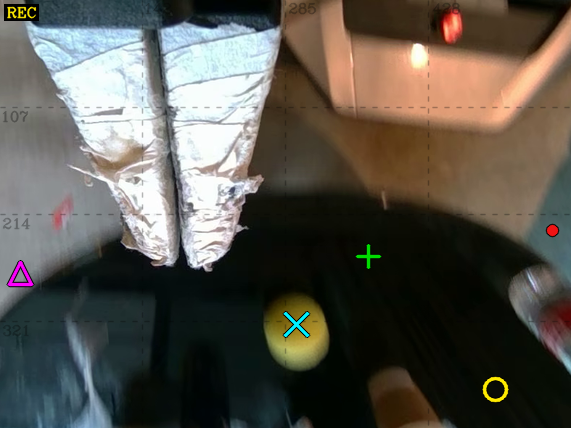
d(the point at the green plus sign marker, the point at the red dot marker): 795 mm
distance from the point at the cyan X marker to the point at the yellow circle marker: 348 mm
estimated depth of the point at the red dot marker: 1136 mm
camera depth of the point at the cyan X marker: 493 mm
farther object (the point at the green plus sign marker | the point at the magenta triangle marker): the point at the magenta triangle marker
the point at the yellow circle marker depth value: 670 mm
